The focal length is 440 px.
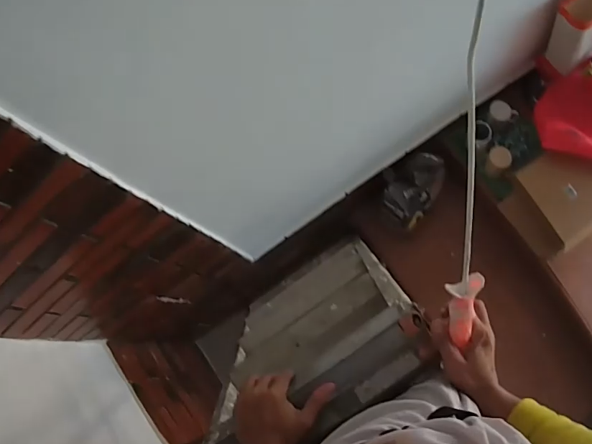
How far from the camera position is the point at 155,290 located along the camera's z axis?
3.809 ft

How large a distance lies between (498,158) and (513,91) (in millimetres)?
286

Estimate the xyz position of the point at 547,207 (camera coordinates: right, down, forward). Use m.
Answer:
(0.725, -0.059, 1.132)

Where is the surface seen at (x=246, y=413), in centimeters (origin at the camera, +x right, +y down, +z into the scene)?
(-6.6, 24.7, 53.4)

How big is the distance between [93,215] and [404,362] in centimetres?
56.6

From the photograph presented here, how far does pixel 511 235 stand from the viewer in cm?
141.5

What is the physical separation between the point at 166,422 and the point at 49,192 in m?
0.870

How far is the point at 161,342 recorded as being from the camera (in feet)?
5.009

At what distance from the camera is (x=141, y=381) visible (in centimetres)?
124.4

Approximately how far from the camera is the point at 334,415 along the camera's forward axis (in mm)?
540

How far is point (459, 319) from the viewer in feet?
1.573

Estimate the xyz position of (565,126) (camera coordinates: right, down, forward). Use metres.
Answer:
(0.813, -0.312, 1.141)

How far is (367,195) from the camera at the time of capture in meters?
1.442

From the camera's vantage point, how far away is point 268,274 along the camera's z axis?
6.021 feet

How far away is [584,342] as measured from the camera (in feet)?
4.117

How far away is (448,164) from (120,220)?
1.088 m
